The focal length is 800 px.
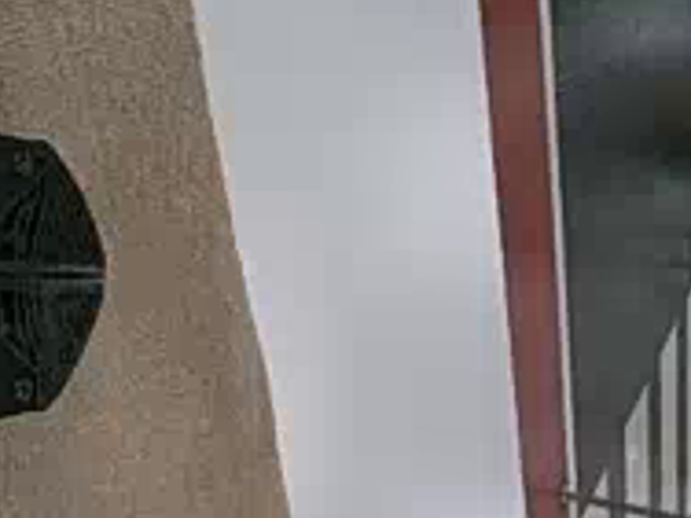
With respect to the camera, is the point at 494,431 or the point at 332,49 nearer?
the point at 332,49

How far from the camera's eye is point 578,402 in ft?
12.492

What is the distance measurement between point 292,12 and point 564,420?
11.577ft

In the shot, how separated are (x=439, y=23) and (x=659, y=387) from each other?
5.334m

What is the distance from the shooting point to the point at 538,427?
3365 millimetres

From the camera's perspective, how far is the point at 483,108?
1.882ft

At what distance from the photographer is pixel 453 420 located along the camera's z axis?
0.570 meters

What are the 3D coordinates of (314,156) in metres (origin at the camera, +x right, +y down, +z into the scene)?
(-0.016, -0.053, 0.415)

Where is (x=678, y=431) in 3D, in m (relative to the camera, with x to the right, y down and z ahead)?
(2.511, 1.305, 5.890)

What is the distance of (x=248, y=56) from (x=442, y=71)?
0.601ft

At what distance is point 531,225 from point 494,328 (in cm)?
261.1

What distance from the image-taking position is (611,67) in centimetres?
397.5

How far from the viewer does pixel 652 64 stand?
4672 millimetres

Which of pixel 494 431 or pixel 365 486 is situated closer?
pixel 365 486

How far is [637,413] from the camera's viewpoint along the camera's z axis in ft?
15.809

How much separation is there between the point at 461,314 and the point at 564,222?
3.009 m

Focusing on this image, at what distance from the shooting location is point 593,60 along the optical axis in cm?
368.9

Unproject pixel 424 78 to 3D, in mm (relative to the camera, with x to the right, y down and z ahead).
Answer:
(50, -113, 501)

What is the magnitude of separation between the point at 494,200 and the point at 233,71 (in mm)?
281

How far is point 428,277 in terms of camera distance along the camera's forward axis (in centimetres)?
52.4
